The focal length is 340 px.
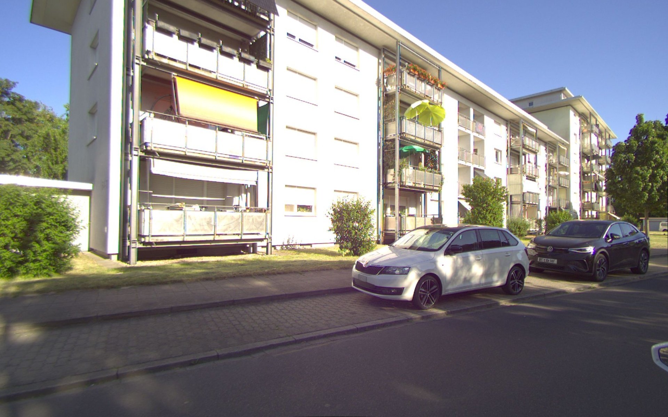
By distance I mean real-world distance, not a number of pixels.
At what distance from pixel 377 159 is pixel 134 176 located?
13.8 metres

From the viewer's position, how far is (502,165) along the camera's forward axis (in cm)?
3557

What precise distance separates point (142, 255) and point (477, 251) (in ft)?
36.8

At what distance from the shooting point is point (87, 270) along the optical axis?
27.9 ft

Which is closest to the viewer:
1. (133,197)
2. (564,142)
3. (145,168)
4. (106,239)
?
(133,197)

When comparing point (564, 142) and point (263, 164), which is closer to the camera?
point (263, 164)

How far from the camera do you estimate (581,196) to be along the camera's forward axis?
5435 centimetres

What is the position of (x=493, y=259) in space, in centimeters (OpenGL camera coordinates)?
(323, -96, -706)

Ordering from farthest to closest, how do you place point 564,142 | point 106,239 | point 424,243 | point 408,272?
1. point 564,142
2. point 106,239
3. point 424,243
4. point 408,272

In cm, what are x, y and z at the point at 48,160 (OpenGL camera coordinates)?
(-2674, 453, -3181)

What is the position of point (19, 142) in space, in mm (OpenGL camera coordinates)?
(-29390, 6099, -31771)

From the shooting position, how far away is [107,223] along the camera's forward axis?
37.1ft

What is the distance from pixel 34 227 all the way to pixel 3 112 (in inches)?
1379

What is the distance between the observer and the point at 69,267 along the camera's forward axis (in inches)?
346

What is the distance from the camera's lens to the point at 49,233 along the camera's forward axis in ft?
24.6

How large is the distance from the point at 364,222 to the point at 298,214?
15.1 feet

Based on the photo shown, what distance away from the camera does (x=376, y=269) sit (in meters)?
6.19

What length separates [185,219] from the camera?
11331 mm

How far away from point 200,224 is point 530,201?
36.4m

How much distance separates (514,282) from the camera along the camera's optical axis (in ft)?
24.8

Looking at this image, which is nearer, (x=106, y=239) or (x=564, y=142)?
(x=106, y=239)

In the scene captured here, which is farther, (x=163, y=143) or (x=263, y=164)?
(x=263, y=164)

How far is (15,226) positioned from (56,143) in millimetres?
31453
